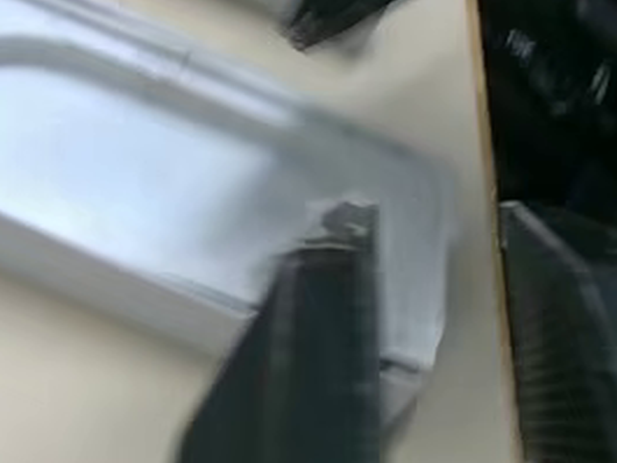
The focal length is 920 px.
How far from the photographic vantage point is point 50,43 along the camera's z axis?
257 mm

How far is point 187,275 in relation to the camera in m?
0.229

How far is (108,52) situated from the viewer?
0.262 metres

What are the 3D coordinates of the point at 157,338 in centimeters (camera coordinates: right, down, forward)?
(-3.6, 2.5, 22.0)

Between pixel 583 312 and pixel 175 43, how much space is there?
0.219 m

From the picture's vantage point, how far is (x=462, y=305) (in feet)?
0.891

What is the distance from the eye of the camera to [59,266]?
213mm

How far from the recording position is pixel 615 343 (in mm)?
68

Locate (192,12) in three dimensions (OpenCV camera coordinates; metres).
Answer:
(-0.039, -0.074, 0.307)

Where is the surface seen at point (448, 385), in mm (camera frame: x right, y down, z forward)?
(38, 41, 249)

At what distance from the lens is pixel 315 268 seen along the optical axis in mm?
82

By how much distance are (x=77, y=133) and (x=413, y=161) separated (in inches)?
4.13

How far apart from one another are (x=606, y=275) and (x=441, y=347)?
0.608 feet

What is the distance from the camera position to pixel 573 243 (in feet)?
0.269

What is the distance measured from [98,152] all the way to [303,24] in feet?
0.225

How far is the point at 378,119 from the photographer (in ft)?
1.026
